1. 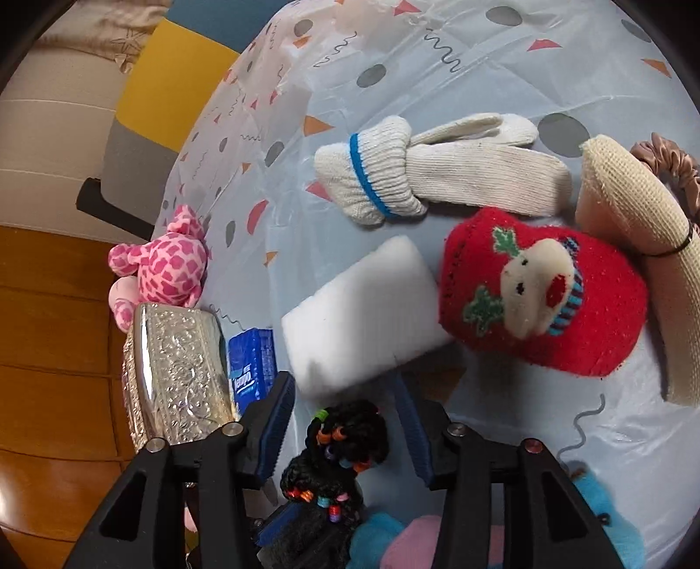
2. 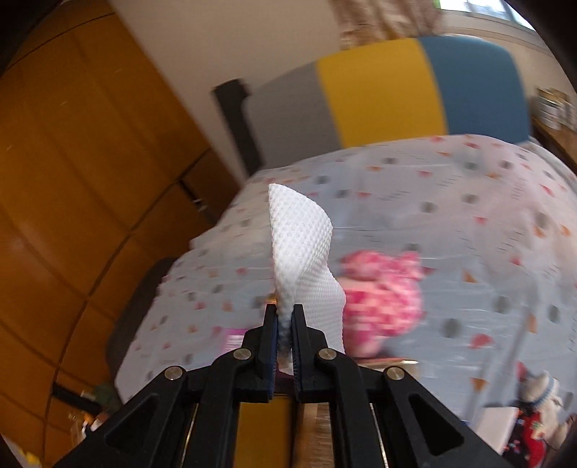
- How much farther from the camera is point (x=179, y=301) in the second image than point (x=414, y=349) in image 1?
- 464mm
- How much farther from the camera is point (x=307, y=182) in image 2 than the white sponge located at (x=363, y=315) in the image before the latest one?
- 485mm
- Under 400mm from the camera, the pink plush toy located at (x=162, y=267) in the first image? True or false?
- true
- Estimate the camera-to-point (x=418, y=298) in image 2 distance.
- 239mm
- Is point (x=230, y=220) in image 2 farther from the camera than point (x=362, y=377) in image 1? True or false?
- true
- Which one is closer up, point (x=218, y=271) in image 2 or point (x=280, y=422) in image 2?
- point (x=280, y=422) in image 2
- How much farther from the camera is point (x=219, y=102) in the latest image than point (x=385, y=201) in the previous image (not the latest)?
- 755mm
